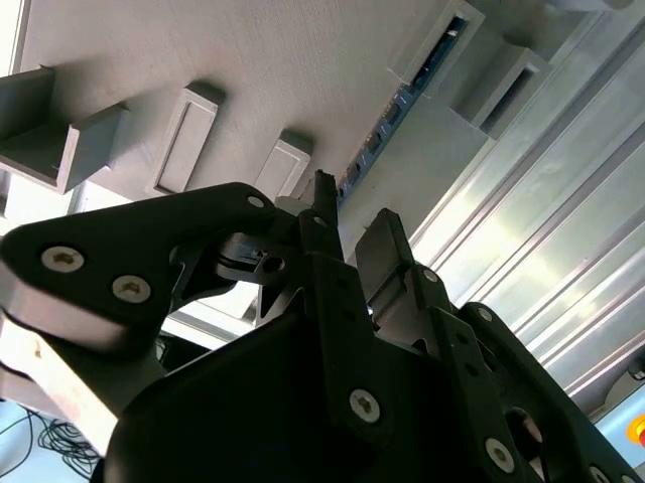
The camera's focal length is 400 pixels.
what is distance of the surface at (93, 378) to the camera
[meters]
0.064 m
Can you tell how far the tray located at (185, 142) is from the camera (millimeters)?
189 mm
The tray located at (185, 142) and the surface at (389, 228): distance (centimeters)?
10.6 cm
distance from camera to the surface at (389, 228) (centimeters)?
14.9 cm
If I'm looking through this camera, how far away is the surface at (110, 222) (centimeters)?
8.2 cm
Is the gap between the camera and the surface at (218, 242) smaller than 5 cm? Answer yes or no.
no
